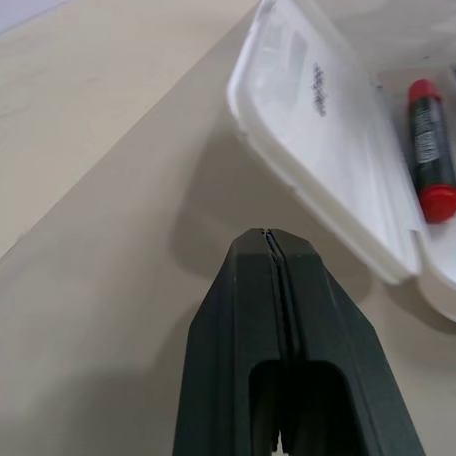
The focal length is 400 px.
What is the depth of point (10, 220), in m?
0.203
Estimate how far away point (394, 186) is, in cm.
16.1
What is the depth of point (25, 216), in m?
0.204
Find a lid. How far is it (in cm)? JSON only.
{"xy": [304, 101], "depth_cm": 14.6}
